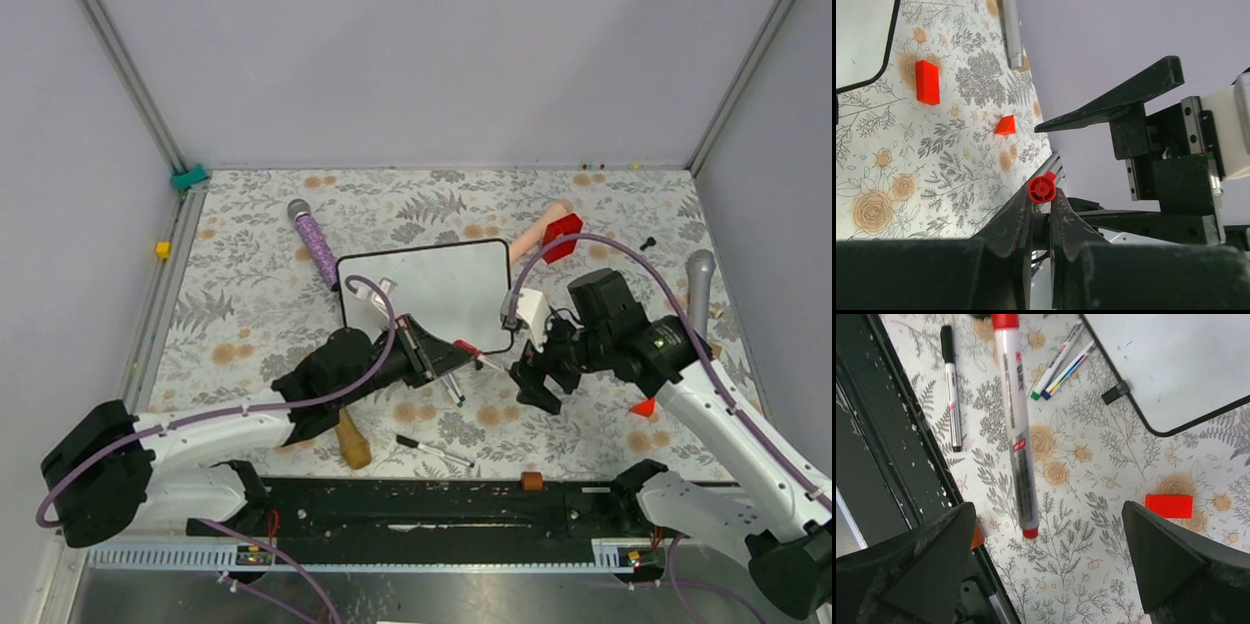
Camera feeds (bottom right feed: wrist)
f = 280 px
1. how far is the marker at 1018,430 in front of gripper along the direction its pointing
0.009m
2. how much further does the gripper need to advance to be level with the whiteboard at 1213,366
0.135m
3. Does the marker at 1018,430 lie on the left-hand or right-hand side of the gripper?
left
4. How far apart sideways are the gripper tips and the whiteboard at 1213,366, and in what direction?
0.137m to the right
